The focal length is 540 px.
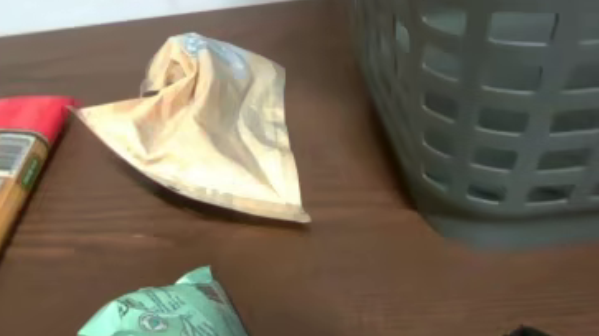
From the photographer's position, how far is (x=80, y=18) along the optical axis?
58.6 centimetres

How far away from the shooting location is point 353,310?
0.946 feet

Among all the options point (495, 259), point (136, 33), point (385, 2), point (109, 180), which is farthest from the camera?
point (136, 33)

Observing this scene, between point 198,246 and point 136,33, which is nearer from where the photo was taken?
point 198,246

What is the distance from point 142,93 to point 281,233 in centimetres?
17.9

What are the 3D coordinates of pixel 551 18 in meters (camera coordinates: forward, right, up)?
(0.219, 0.097, 0.058)

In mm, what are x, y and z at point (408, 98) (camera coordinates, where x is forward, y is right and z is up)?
(284, 55, 36)

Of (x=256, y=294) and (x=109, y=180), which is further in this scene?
(x=109, y=180)

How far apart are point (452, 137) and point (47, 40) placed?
0.480 metres

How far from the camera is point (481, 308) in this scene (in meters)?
0.287

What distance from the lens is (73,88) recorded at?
48.1 centimetres

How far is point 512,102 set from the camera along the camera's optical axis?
237 millimetres

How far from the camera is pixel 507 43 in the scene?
21.7cm

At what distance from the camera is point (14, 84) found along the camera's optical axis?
49.3cm

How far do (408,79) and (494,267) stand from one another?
0.118m

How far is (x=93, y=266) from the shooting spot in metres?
0.314

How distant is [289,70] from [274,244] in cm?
21.3

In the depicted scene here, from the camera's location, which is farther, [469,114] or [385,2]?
[385,2]

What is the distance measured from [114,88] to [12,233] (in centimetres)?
18.5

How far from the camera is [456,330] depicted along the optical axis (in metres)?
0.278

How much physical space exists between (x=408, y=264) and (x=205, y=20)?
0.385m

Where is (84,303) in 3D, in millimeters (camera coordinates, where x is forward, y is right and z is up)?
(292, -122, -77)

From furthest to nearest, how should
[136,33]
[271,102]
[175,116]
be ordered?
[136,33]
[271,102]
[175,116]
